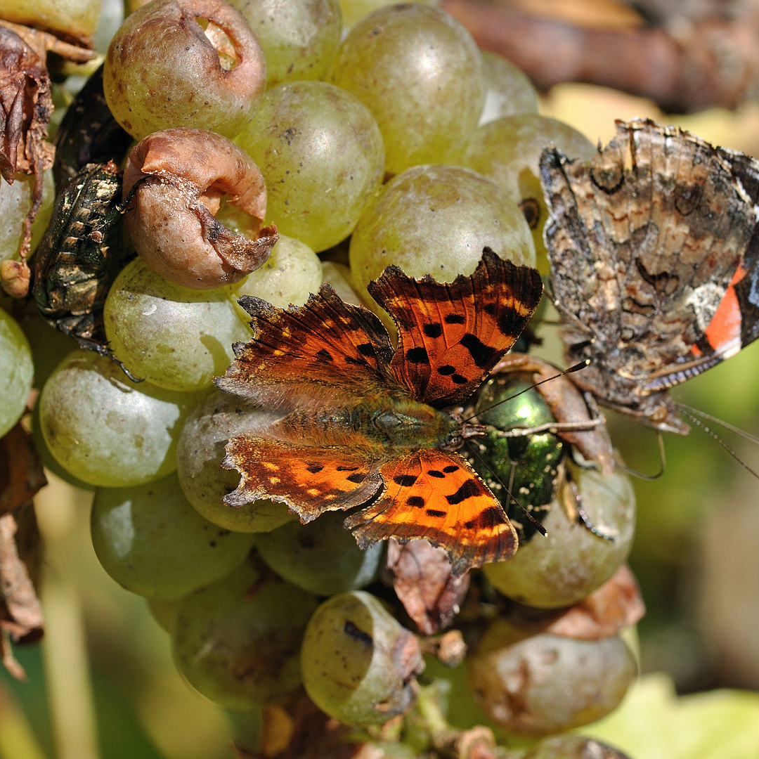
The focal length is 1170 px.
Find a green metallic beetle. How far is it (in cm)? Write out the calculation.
Pixel: (520, 452)
Endpoints: (505, 374), (531, 536)
Apparent size = sqrt((531 - 505)**2 + (536 - 374)**2) = 164 px
True size ~ 1.6 cm
Depth = focal length * true size / apparent size = 1170 * 1.6 / 164 = 11.4 cm
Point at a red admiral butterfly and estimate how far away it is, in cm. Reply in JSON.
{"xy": [686, 256], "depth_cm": 12.4}
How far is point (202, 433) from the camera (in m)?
0.11
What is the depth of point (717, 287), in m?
0.13
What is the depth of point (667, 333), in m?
0.13
